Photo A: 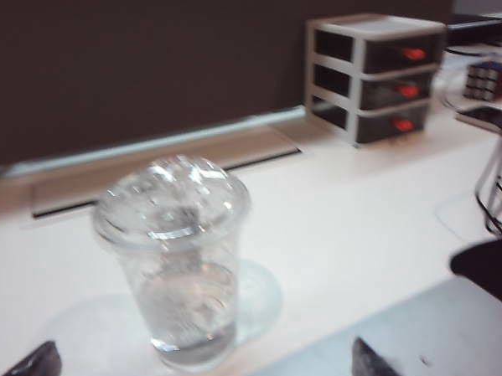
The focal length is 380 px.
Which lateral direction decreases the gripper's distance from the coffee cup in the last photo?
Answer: left
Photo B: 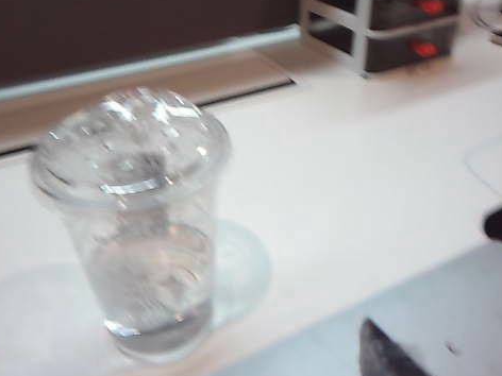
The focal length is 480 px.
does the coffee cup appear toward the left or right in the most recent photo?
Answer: left
